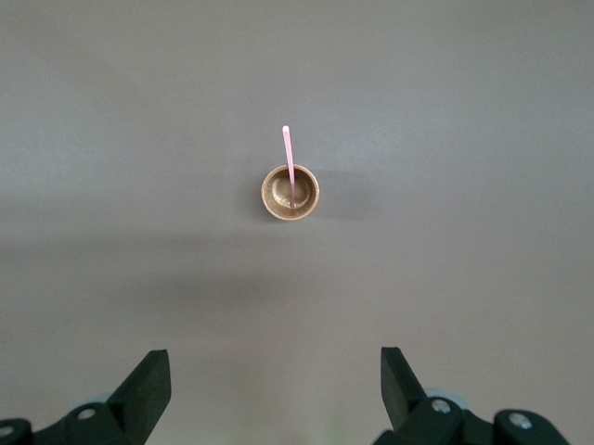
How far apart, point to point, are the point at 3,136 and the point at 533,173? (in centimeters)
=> 94.0 cm
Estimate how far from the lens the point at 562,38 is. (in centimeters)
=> 60.6 cm
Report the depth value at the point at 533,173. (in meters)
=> 0.634 m
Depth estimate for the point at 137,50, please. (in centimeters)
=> 60.9 cm
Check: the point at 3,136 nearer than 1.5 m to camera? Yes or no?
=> yes
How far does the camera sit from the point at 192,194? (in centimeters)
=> 64.0 cm
